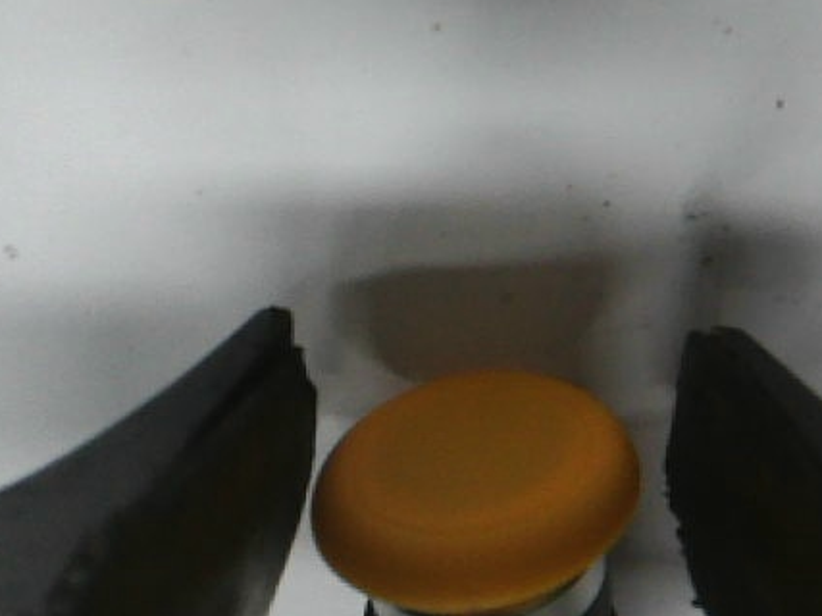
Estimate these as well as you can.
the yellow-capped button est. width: 1.4 in
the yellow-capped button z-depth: 4.1 in
